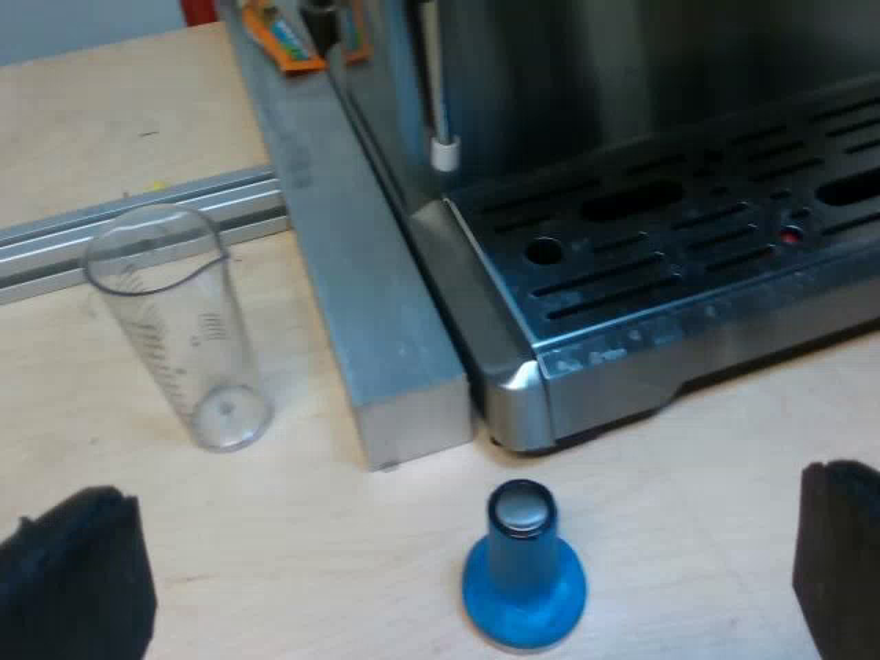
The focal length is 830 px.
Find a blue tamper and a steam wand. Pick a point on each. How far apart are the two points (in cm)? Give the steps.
Blue tamper: pixel (523, 571), depth: about 30.2 cm
Steam wand: pixel (437, 83), depth: about 38.1 cm
Difference across the image: about 20.4 cm
Depth difference = 38.1 - 30.2 = 7.9 cm
Total distance = sqrt(difference across the image^2 + depth difference^2) = sqrt(20.4^2 + 7.9^2) = 21.9 cm
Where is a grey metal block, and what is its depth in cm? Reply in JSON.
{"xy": [371, 316], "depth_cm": 38.5}
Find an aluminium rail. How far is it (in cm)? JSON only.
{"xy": [52, 253], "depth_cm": 46.8}
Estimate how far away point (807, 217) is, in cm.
40.2
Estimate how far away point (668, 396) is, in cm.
38.3
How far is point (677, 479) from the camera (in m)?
0.377
